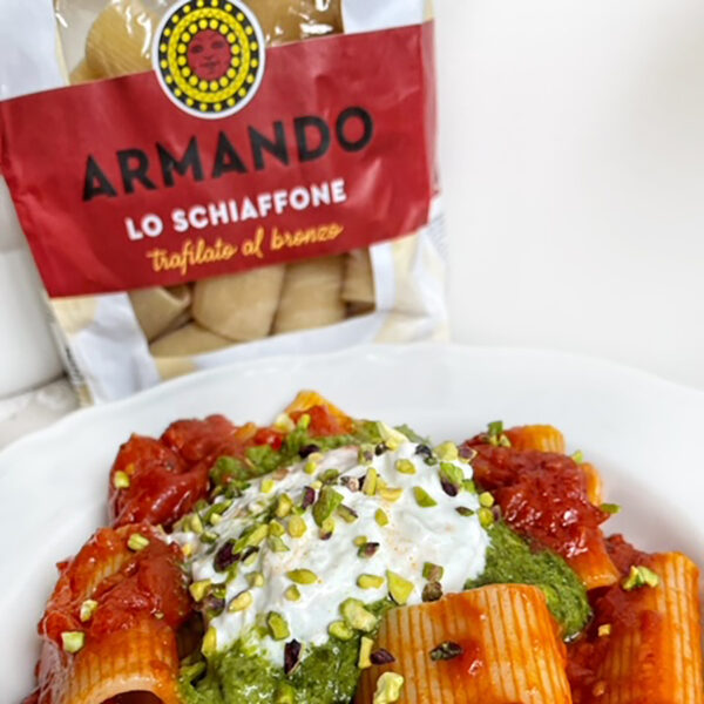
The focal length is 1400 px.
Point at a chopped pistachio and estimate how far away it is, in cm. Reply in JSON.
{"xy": [326, 505], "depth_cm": 27.7}
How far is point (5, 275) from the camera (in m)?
0.346
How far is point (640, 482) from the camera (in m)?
0.314
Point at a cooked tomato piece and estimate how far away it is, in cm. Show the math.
Location: (117, 586)
Opposite edges: (39, 624), (181, 562)
Apparent size = √((181 - 39)² + (624 - 562)²) = 155 px
True size ≈ 3.1 cm
Depth = focal length × true size / apparent size = 1400 × 3.1 / 155 = 28.0 cm
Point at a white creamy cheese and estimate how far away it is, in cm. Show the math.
Location: (339, 548)
Opposite edges: (196, 581), (478, 503)
Apparent size = √((478 - 196)² + (581 - 503)²) = 293 px
True size ≈ 5.7 cm
Depth = focal length × true size / apparent size = 1400 × 5.7 / 293 = 27.2 cm
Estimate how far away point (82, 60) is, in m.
0.309
